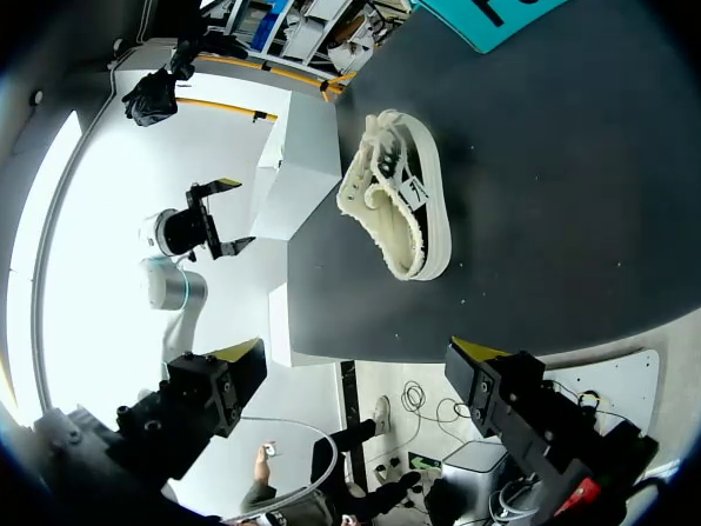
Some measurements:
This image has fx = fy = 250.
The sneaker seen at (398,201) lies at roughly 25.2 centimeters from the camera.
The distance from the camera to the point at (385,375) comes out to 145.8 centimeters.
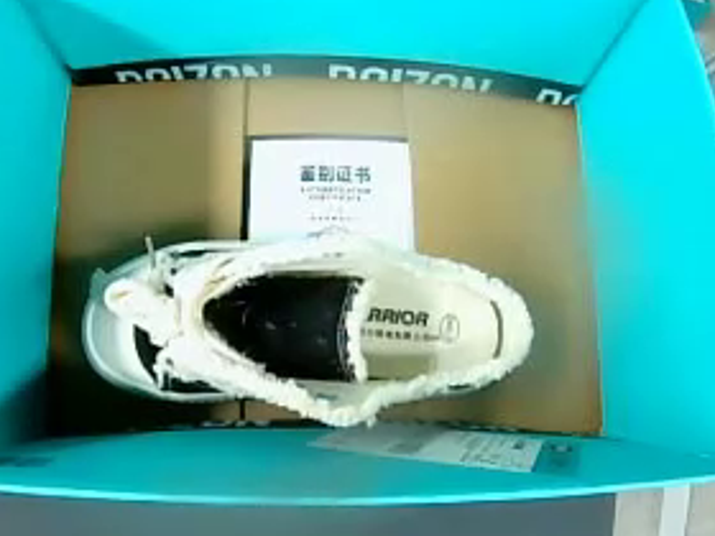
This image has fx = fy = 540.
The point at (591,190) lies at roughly 37.4 centimeters from the camera.
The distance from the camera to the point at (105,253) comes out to 34.4 centimeters.
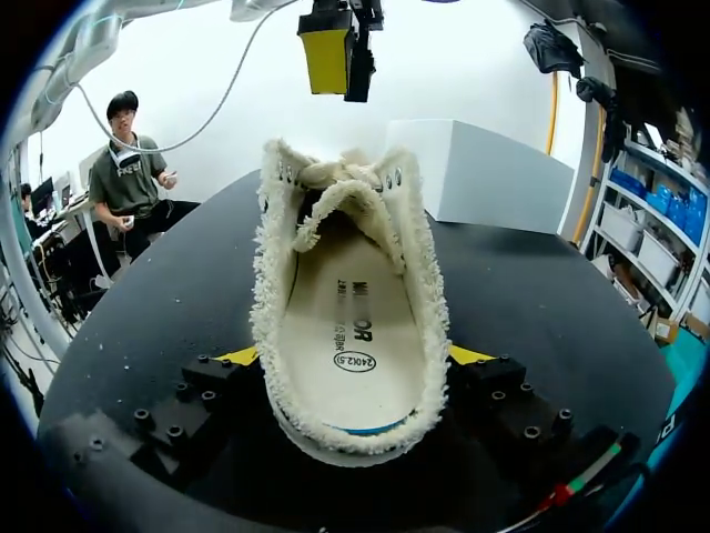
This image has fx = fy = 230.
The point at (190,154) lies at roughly 122.8 centimeters from the camera.
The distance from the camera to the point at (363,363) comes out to 8.6 centimeters.
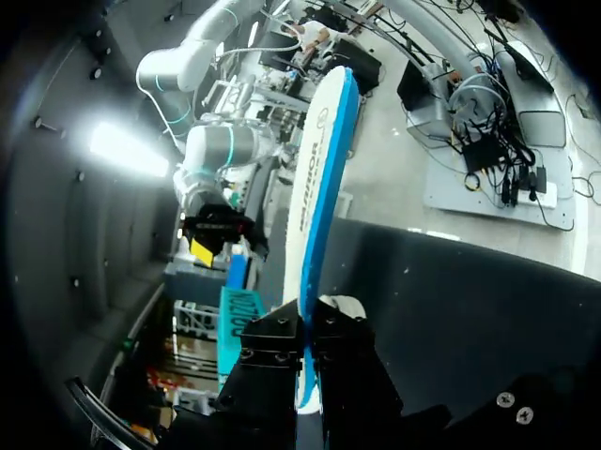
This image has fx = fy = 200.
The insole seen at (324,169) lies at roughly 7.6 centimeters from the camera.
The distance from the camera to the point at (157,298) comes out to 367.2 centimeters.
